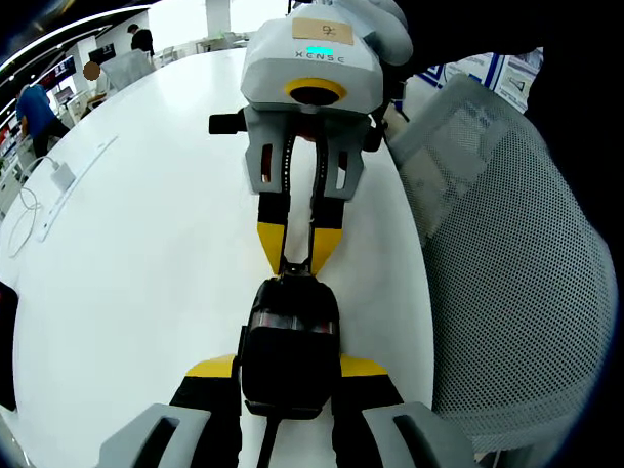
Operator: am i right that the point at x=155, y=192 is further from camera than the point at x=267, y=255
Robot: yes
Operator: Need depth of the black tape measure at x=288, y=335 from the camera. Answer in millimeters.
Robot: 80
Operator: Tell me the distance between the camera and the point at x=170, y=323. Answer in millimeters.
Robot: 148
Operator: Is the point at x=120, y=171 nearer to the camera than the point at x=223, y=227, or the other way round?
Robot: point at x=223, y=227
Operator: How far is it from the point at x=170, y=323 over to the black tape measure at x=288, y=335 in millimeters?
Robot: 135
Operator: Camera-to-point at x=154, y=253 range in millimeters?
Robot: 182
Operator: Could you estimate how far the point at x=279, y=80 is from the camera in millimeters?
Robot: 81
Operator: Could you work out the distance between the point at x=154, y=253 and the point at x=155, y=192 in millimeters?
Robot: 99
